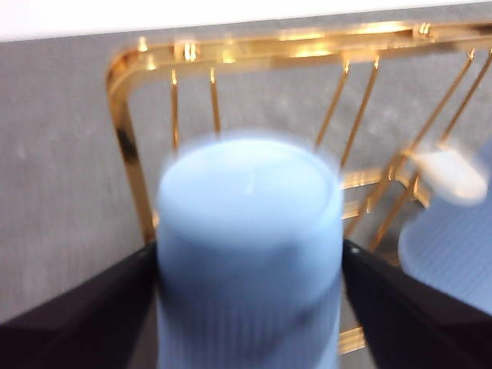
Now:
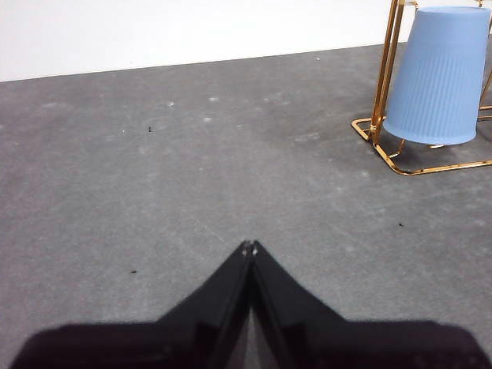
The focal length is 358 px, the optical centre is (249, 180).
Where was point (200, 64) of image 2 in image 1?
out of view
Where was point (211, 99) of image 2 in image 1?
out of view
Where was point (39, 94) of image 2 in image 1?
out of view
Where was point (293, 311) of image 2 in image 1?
on the gripper
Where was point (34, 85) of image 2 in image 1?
out of view
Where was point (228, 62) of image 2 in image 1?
[8, 46]
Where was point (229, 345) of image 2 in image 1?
on the gripper
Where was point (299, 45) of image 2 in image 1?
[130, 16]
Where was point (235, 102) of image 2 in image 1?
out of view
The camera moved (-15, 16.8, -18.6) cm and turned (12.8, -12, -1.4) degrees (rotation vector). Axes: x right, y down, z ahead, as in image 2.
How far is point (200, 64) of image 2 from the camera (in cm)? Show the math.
Match in image 1: out of view, so can't triangulate
Estimated depth ≈ 70.1 cm
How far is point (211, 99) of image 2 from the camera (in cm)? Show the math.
Match in image 1: out of view, so can't triangulate
Estimated depth ≈ 55.2 cm
